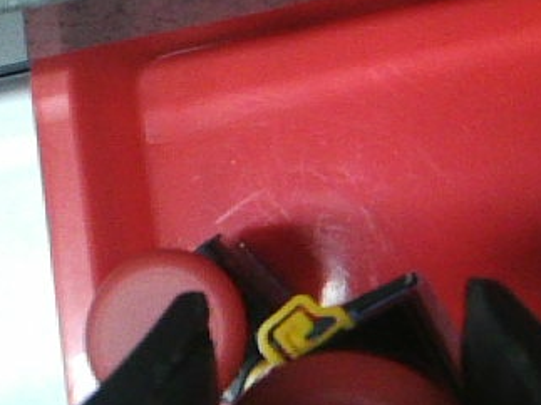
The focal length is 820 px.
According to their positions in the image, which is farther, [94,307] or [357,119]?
[357,119]

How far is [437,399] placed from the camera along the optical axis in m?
0.098

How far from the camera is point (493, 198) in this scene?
0.254 metres

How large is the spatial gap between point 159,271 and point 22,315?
0.106 m

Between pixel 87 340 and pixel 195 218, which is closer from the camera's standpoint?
pixel 87 340

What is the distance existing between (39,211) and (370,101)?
116mm

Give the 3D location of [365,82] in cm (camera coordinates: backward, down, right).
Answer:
(-26.2, -3.8, 3.1)

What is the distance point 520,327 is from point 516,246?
16.1 centimetres

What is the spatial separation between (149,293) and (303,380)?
9.7 cm

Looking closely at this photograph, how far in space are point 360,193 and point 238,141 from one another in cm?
4.3

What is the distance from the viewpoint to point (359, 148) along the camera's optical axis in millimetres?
261

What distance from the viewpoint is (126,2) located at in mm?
195

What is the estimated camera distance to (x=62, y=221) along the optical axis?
0.817 feet

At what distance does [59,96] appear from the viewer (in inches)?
9.94

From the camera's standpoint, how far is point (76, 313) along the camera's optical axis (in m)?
0.246

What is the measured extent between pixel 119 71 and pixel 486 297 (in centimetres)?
18.9

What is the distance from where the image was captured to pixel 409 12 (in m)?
0.260

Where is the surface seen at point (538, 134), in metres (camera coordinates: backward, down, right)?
(-0.253, -0.021, 0.084)

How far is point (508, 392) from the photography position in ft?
0.296

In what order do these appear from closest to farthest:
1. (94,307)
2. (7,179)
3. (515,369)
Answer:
(515,369)
(94,307)
(7,179)

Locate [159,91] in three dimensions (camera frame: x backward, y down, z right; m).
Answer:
(-0.274, -0.037, -0.036)

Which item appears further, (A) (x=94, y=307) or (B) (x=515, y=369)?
(A) (x=94, y=307)

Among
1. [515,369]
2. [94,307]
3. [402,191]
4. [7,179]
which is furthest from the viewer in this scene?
[7,179]
